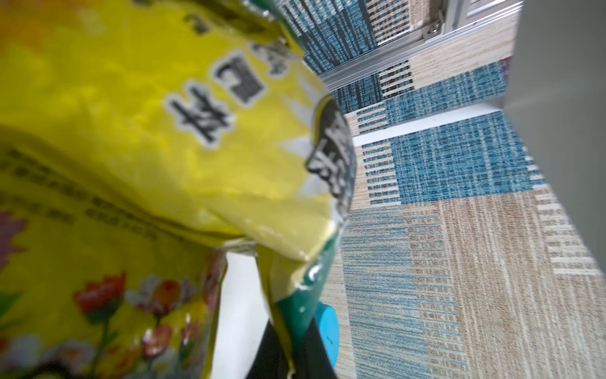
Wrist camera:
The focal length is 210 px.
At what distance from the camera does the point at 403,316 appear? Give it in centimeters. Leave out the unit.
42.6

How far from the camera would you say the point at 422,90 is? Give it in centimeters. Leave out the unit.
44.5

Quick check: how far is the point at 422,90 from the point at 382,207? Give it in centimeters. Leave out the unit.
24.7

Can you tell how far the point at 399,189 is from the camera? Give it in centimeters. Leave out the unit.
45.5

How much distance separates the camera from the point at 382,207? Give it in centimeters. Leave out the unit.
46.9

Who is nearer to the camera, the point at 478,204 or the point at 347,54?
point at 478,204

